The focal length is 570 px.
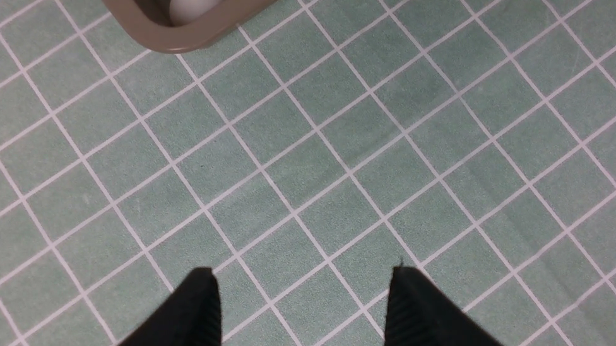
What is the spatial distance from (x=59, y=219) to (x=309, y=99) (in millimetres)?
186

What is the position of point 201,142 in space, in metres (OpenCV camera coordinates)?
(-0.073, -0.021, 0.388)

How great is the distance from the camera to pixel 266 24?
0.403m

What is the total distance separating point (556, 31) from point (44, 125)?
36.4 cm

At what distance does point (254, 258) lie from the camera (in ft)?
1.232

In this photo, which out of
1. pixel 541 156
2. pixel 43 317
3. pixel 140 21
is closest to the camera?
pixel 140 21

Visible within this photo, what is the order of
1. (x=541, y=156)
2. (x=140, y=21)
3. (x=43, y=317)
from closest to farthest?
(x=140, y=21) → (x=43, y=317) → (x=541, y=156)

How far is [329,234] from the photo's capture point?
1.244 feet

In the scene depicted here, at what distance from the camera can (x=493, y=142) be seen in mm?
394

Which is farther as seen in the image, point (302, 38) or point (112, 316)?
point (302, 38)

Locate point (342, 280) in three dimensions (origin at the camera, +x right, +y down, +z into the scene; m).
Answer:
(0.022, 0.071, 0.374)

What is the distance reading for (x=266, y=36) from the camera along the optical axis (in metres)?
0.402

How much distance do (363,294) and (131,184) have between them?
0.560 feet

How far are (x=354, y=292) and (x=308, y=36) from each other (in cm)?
17.9

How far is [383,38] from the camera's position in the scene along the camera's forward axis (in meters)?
0.404

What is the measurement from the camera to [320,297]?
37.2 centimetres

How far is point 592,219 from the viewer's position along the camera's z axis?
15.25 inches

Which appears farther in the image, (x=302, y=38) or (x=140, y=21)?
(x=302, y=38)

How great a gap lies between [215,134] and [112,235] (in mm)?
96

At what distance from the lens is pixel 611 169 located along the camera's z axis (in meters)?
0.394

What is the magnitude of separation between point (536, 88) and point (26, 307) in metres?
0.372

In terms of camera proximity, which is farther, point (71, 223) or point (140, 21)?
point (71, 223)

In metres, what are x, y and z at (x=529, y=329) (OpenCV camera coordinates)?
(0.142, 0.101, 0.373)
